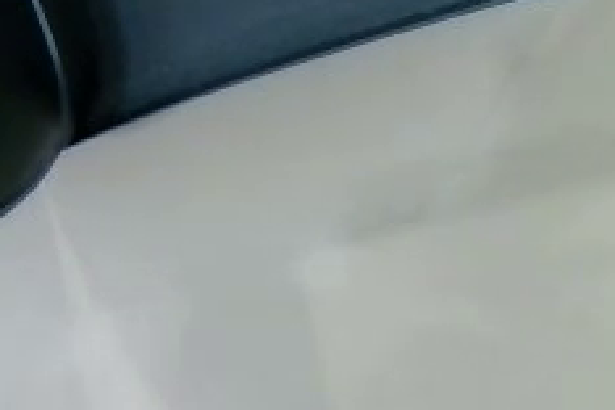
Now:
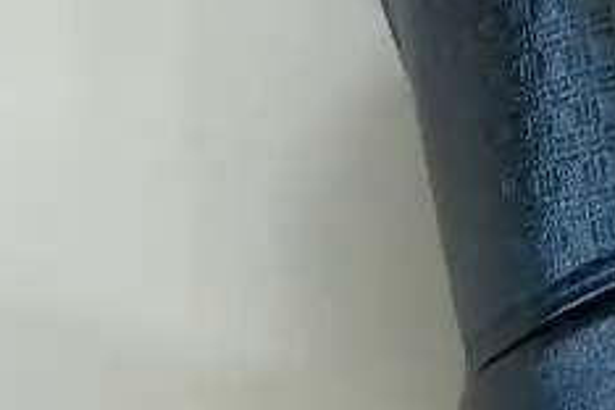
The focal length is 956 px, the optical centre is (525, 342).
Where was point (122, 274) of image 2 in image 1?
out of view
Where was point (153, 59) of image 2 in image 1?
out of view
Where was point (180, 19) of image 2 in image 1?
out of view
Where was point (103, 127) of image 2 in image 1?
out of view
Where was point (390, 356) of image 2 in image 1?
out of view
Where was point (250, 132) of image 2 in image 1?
out of view
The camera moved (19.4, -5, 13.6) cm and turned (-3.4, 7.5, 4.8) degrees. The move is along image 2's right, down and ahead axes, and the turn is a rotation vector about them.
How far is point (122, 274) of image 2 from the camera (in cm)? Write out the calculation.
Match in image 1: out of view, so can't triangulate
Estimated depth ≈ 18.6 cm
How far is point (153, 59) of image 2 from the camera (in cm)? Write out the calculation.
Match in image 1: out of view, so can't triangulate
Estimated depth ≈ 16.9 cm
